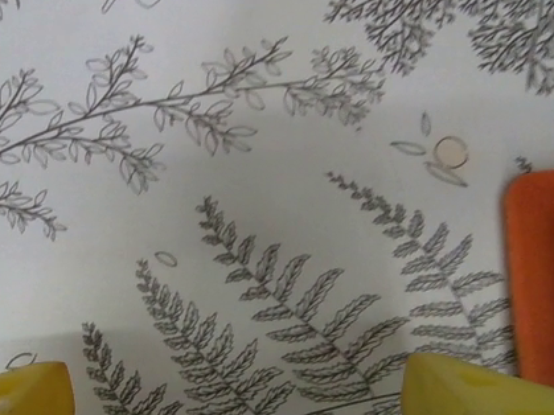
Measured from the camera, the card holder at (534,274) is 4.6 inches away.
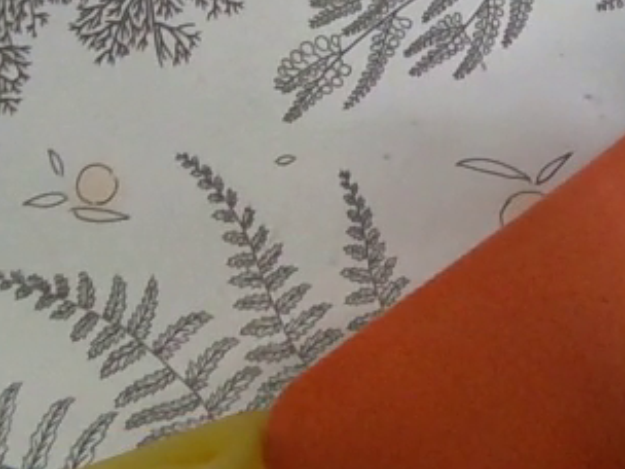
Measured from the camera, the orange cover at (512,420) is 3.8 inches away.
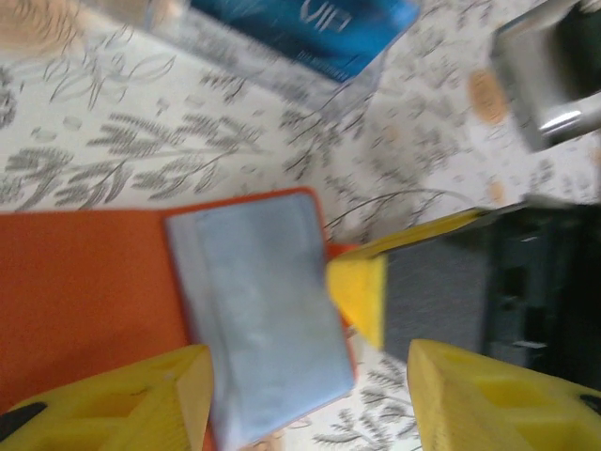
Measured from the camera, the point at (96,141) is 5.5 inches away.
